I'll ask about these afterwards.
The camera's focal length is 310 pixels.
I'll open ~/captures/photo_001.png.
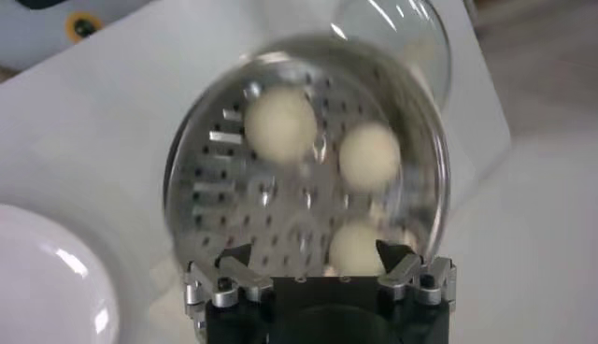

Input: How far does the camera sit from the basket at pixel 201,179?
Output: Roughly 30.0 cm.
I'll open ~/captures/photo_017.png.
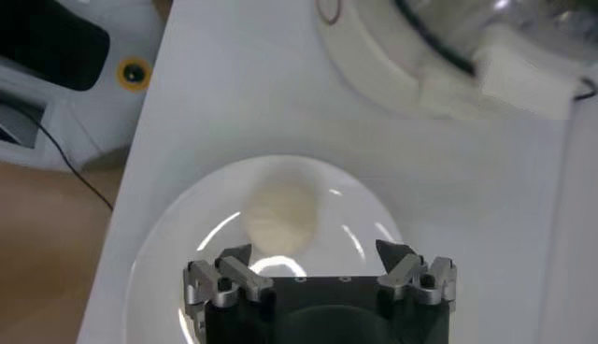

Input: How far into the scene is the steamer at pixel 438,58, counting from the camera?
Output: Roughly 24.5 cm.
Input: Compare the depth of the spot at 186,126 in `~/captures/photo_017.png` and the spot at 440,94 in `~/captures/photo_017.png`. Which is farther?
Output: The spot at 186,126 in `~/captures/photo_017.png`.
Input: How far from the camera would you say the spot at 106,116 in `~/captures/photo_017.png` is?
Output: Roughly 78.1 cm.
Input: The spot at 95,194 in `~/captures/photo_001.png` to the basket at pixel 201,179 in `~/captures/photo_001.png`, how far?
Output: Roughly 19.0 cm.
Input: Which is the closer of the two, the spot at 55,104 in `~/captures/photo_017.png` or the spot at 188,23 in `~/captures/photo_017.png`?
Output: The spot at 188,23 in `~/captures/photo_017.png`.
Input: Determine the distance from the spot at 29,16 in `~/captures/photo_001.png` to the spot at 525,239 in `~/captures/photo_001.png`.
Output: Roughly 116.9 cm.
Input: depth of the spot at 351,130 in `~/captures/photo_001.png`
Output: Roughly 35.7 cm.
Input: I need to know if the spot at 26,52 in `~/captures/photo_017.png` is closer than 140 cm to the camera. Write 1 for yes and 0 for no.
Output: 1
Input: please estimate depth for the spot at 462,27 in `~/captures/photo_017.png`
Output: Roughly 21.4 cm.
